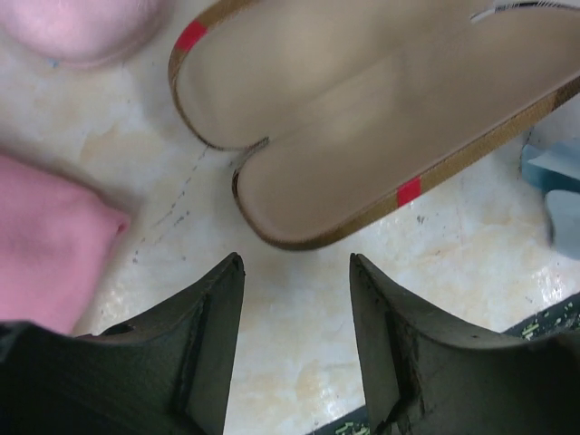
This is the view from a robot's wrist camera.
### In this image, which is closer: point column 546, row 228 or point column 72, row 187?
Point column 72, row 187.

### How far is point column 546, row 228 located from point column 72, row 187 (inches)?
9.4 inches.

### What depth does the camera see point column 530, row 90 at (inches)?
4.9 inches.

